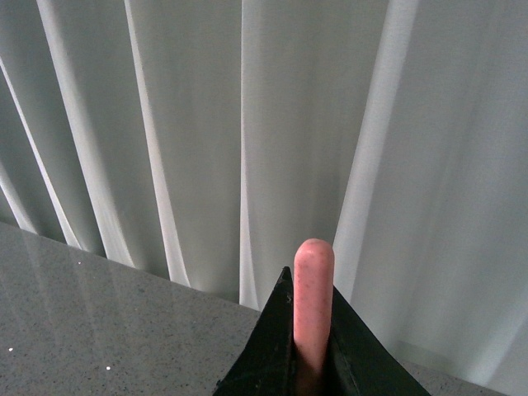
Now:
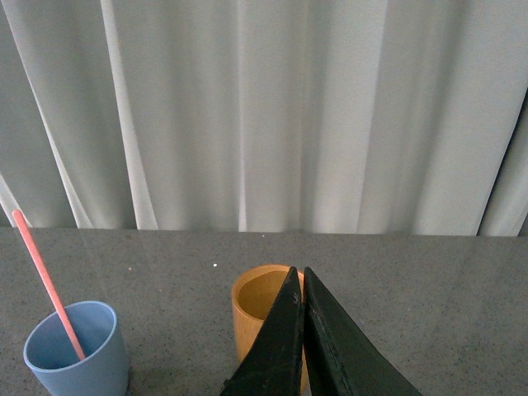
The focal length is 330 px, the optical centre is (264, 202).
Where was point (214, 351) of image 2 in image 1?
out of view
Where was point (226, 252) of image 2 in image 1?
out of view
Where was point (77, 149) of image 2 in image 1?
[272, 228]
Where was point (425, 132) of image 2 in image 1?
out of view
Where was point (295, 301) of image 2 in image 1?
on the gripper
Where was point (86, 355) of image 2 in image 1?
out of view
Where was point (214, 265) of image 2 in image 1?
out of view
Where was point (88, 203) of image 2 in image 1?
[264, 288]
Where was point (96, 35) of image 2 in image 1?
[337, 85]
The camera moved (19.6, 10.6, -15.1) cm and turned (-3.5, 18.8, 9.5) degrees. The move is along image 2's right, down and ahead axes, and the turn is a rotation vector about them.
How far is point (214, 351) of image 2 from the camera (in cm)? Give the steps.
In image 1: out of view, so can't triangulate
Depth by eye ≈ 40.5 cm
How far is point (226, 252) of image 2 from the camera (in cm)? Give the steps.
In image 1: out of view, so can't triangulate
Depth by eye ≈ 58.2 cm
